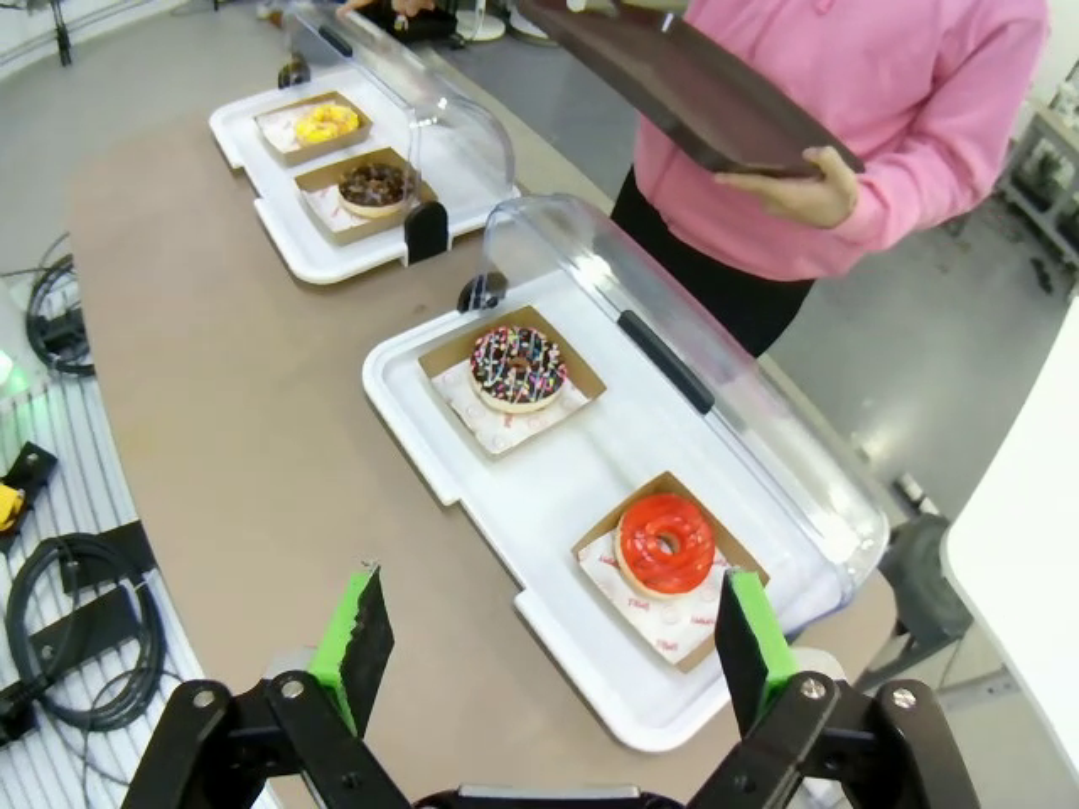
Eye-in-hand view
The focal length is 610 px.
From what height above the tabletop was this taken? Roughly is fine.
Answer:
511 millimeters
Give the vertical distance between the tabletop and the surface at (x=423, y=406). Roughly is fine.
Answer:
16 millimeters
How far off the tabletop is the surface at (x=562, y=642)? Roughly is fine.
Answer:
25 millimeters
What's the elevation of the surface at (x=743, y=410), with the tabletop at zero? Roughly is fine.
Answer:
198 millimeters
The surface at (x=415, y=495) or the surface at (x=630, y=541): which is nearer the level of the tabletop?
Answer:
The surface at (x=415, y=495)
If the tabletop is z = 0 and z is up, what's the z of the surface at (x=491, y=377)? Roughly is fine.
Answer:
41 millimeters
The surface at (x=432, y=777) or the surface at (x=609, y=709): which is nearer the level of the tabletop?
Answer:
The surface at (x=432, y=777)
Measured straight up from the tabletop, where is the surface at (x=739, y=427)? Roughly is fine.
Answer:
200 millimeters
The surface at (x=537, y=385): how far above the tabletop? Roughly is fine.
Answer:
41 millimeters
